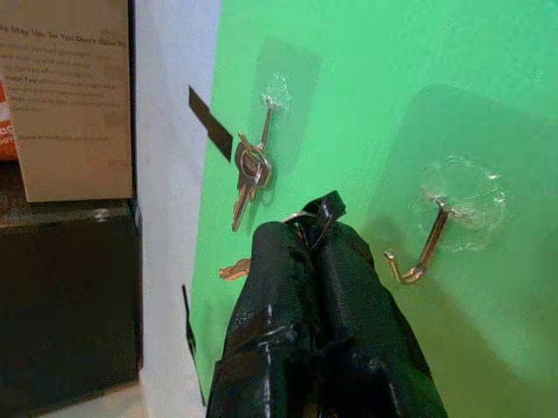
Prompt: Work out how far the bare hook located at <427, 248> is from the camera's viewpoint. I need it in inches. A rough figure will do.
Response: 4 in

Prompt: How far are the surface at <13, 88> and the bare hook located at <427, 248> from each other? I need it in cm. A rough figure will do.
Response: 55 cm

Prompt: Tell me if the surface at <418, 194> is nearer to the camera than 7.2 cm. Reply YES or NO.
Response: NO

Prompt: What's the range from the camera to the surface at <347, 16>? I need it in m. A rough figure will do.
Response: 0.13 m

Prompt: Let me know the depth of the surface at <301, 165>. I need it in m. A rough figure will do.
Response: 0.16 m

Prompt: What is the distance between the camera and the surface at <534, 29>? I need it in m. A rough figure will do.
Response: 0.08 m

